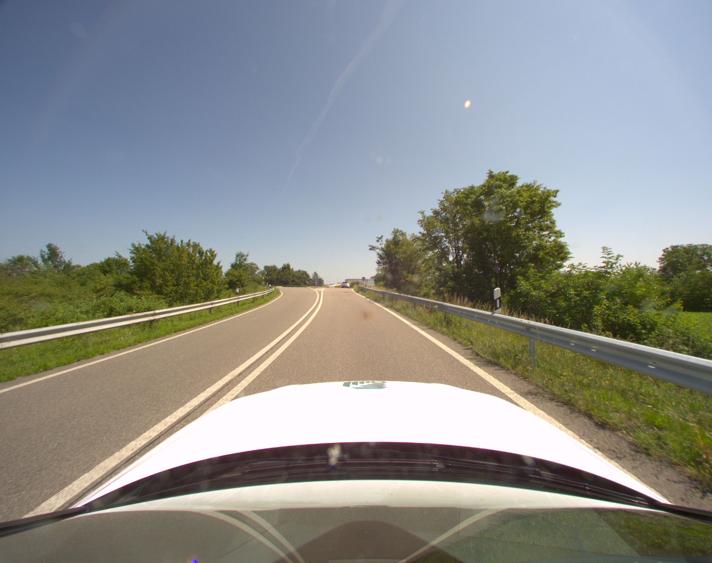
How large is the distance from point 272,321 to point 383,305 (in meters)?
7.03

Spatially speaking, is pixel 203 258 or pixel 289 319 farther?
pixel 203 258

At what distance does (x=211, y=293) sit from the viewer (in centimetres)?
1770

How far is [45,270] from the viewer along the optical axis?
3974 cm

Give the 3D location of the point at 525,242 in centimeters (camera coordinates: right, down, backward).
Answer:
(864, -195, -1403)

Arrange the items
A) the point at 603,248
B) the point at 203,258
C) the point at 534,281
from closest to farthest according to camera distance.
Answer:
the point at 603,248 → the point at 534,281 → the point at 203,258

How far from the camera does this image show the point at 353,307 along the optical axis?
15.8 metres

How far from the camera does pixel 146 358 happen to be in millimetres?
5972

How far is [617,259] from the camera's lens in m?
8.11

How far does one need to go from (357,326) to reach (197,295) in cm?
1375

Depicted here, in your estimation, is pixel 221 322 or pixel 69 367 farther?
pixel 221 322

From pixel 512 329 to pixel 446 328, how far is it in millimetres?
2461

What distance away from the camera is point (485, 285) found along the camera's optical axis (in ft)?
51.0

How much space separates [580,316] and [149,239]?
2445 cm

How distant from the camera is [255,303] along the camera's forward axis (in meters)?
19.3

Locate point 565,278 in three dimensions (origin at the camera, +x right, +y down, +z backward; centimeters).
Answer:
(701, -6, -913)

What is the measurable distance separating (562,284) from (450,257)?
13.1 metres

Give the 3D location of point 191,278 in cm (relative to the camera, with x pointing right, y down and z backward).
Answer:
(-1203, -9, -1892)

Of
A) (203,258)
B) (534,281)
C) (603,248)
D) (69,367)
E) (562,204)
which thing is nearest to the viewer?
(69,367)

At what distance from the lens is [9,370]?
506 centimetres

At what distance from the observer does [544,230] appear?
44.5 feet

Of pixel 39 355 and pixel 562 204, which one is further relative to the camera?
pixel 562 204

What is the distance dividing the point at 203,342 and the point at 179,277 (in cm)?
1341
